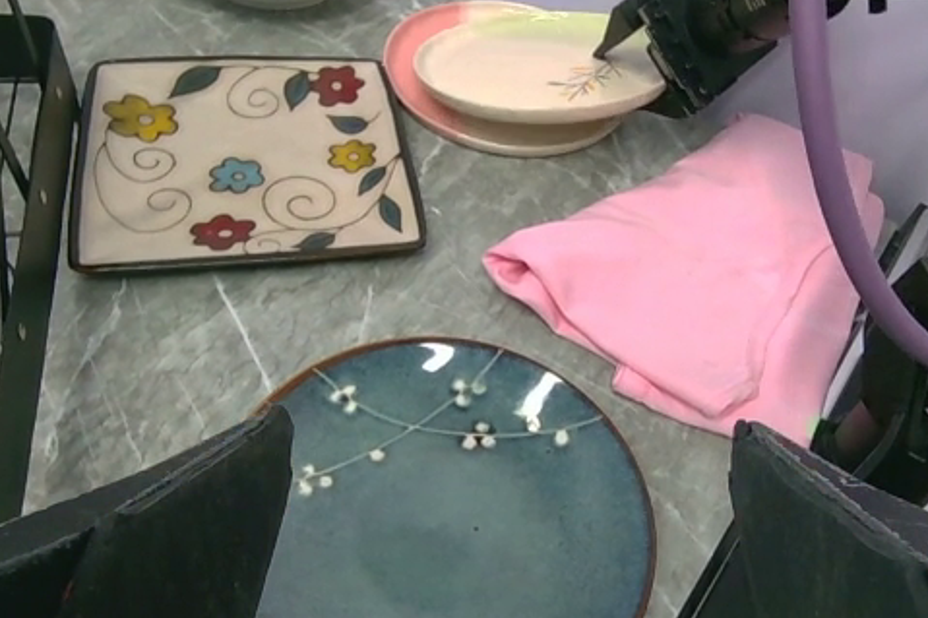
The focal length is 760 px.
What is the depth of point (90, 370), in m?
0.41
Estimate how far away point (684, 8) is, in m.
0.51
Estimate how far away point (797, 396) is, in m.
0.48
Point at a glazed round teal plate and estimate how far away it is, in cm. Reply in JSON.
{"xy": [462, 566], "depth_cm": 37.0}
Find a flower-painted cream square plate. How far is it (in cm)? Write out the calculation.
Location: (217, 163)
Edges: (76, 167), (409, 155)
Apparent size = √((409 - 76)² + (167 - 155)²) = 333 px
Physical size ≈ 21.4 cm
Depth = focal length · physical size / apparent size = 760 · 21.4 / 333 = 48.8 cm
